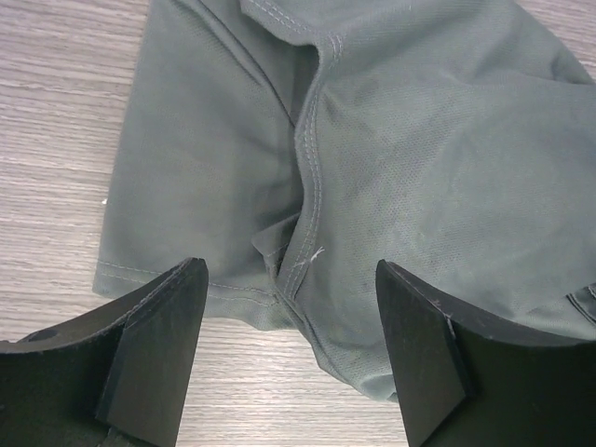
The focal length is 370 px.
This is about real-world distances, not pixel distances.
Between pixel (x=148, y=196) and pixel (x=49, y=152), the distance is 2.0 inches.
The distance from the camera to pixel (x=272, y=334) is 8.3 inches.
Pixel (x=120, y=372) has a depth from the camera of 3.0 inches.
Comparing pixel (x=232, y=82) with pixel (x=184, y=290), the object at greater depth is pixel (x=232, y=82).
The depth of pixel (x=49, y=152) is 7.0 inches.
In this image, the depth of pixel (x=148, y=196) is roughly 7.4 inches.
